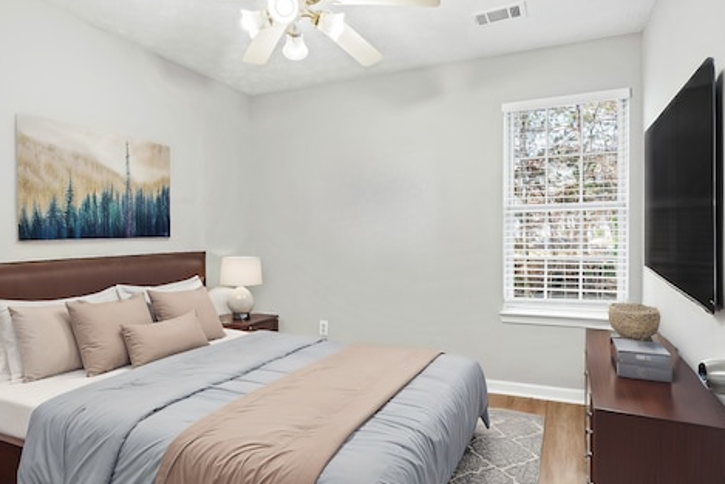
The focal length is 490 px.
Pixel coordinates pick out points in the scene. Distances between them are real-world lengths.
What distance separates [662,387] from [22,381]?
10.0ft

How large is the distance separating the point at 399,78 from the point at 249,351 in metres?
2.74

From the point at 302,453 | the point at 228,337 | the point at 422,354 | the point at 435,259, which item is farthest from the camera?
the point at 435,259

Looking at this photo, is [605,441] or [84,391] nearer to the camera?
[605,441]

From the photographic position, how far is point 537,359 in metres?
3.92

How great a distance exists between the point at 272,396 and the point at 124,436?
63cm

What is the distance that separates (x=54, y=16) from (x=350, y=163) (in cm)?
247

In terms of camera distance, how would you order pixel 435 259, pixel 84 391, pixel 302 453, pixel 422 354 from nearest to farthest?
pixel 302 453 → pixel 84 391 → pixel 422 354 → pixel 435 259

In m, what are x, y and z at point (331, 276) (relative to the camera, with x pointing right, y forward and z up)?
(-0.30, 4.75, -0.33)

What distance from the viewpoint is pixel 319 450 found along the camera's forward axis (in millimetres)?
1684

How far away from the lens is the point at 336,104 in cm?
471

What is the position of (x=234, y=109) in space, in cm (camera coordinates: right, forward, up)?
(-125, 484, 129)

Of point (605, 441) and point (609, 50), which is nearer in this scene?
point (605, 441)

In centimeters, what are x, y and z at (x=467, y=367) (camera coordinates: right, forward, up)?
(62, 289, -74)

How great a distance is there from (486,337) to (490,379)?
35 centimetres

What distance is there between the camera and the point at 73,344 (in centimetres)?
275

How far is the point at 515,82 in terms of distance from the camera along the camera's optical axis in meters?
4.03

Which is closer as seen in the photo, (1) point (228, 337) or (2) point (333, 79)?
(1) point (228, 337)

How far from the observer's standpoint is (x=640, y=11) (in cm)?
334

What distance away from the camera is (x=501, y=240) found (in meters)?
4.05

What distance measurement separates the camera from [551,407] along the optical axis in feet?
12.2

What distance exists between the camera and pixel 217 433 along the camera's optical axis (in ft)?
5.99

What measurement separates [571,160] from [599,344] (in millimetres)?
1686
